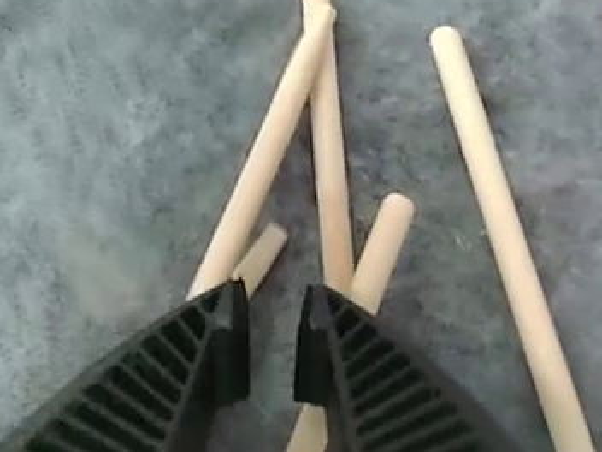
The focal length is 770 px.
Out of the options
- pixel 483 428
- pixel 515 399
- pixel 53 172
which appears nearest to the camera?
pixel 483 428

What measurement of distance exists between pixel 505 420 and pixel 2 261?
0.350 ft

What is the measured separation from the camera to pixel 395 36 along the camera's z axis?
0.15 metres

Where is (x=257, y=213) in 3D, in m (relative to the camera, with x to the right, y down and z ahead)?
(-0.008, -0.002, 0.149)

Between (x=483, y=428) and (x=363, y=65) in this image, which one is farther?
(x=363, y=65)

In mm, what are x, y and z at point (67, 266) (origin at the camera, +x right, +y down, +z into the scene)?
(-49, 8, 162)

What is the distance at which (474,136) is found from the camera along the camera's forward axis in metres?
0.14

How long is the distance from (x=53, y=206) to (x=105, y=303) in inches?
1.02

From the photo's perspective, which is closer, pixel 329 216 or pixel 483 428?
pixel 483 428

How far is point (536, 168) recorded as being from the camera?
0.14 m

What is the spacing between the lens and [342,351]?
0.367ft

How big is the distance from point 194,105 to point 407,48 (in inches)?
1.81

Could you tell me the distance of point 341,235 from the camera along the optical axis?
0.14 meters

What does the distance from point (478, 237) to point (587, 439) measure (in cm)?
3.6

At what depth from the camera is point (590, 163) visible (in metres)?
0.14

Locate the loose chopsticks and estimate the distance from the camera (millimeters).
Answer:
(330, 139), 148 millimeters

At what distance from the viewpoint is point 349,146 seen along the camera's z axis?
0.491ft

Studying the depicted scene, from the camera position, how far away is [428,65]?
149mm
